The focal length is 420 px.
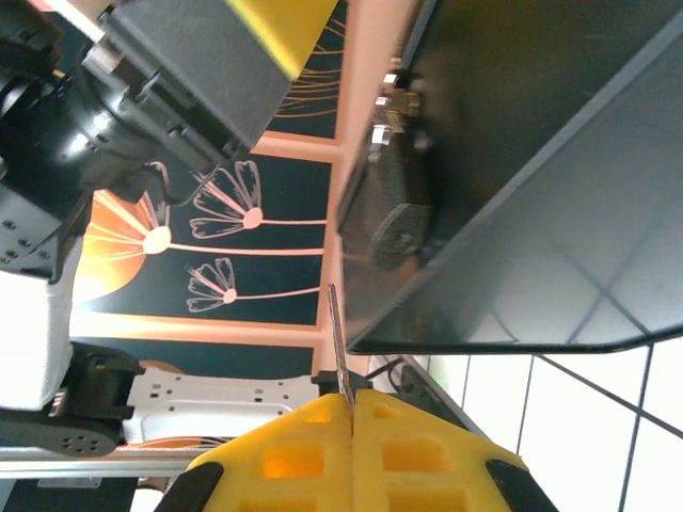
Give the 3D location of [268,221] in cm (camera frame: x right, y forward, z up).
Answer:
(-13.2, 76.4, 7.1)

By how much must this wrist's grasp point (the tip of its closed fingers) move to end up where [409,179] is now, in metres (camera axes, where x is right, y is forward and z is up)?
(0.016, 0.020, 0.056)

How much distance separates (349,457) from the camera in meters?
0.064

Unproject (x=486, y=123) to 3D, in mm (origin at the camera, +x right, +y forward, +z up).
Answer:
(31, 91, 30)

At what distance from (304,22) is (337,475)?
0.123m

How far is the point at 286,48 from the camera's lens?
127 millimetres

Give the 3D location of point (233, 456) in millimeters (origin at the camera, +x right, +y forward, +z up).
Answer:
(-17, 66, -31)

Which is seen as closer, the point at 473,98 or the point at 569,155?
the point at 569,155

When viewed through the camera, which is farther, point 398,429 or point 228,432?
point 228,432

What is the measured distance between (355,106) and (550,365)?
58.3 cm

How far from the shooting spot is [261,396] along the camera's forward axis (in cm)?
45.3

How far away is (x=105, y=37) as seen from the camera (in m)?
0.149

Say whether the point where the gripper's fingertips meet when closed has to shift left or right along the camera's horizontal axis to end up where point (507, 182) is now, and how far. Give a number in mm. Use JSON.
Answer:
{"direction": "right", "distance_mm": 31}

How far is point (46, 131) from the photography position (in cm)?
21.7

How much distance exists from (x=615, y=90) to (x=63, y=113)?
23.8 centimetres

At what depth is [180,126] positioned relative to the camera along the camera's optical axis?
0.162m

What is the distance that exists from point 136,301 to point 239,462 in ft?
2.502

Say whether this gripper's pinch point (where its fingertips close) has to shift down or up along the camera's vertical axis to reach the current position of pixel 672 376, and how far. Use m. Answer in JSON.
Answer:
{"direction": "down", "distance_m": 0.028}

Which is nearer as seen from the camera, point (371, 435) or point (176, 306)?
point (371, 435)

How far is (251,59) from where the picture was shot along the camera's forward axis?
13.0 centimetres

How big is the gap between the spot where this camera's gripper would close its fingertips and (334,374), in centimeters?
40.4

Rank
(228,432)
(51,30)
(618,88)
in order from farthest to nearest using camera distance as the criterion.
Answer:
(228,432) > (51,30) > (618,88)

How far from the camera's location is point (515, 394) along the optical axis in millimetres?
359

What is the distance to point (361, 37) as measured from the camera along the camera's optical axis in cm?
74.6

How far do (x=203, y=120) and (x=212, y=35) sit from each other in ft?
0.130

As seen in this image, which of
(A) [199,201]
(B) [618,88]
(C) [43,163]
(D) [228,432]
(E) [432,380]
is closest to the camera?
(B) [618,88]

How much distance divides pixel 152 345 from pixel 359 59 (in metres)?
0.633
